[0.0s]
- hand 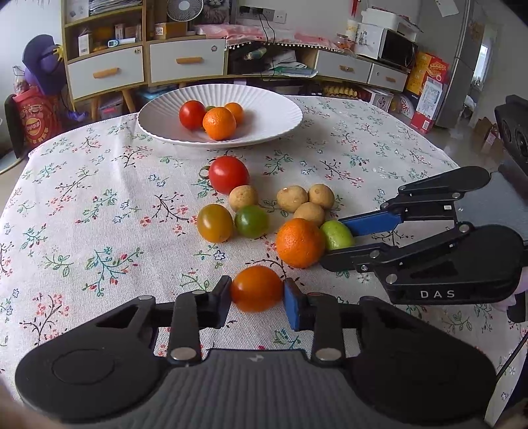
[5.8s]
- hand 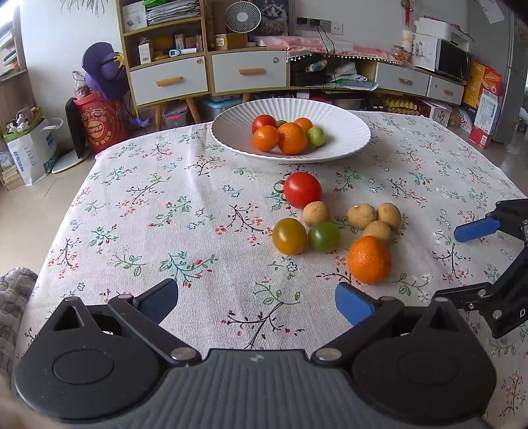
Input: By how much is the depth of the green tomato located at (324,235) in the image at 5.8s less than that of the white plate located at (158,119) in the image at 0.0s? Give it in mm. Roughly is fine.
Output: 84
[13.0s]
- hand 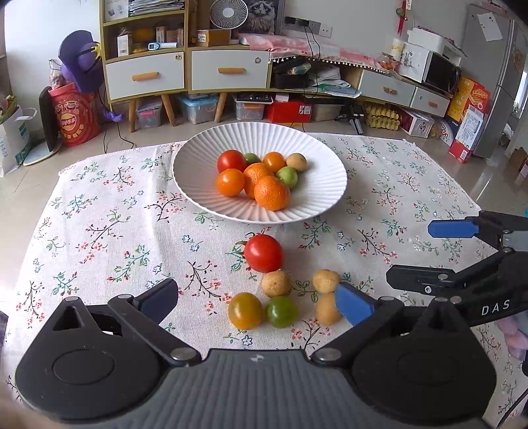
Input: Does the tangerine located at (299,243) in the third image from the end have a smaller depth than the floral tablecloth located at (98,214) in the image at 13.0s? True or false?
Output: True
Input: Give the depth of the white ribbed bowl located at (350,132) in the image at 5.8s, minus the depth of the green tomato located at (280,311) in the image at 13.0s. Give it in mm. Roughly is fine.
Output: 112
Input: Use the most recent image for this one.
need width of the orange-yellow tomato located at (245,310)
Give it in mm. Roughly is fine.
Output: 28
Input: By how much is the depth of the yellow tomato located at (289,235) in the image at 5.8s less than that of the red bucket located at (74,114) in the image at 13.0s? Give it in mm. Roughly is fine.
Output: 668
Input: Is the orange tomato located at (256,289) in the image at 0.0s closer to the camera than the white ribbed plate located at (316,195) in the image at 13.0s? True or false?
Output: True
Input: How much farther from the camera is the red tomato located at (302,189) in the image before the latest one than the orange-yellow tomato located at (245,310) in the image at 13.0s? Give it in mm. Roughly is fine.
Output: 40
